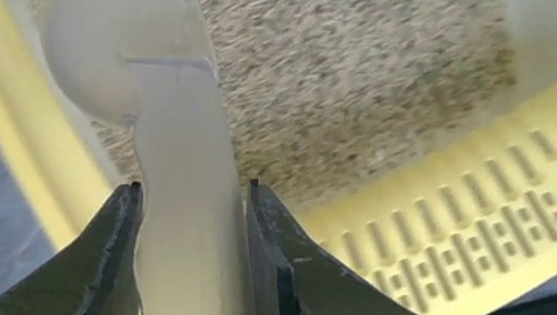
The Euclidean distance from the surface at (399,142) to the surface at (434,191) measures 81 millimetres.
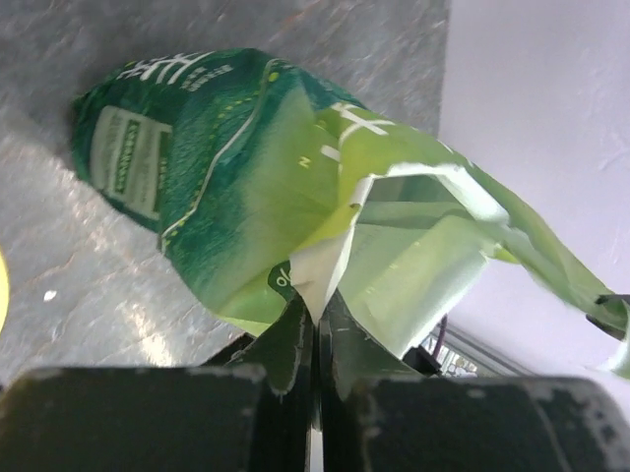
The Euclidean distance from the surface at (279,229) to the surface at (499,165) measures 481 millimetres.
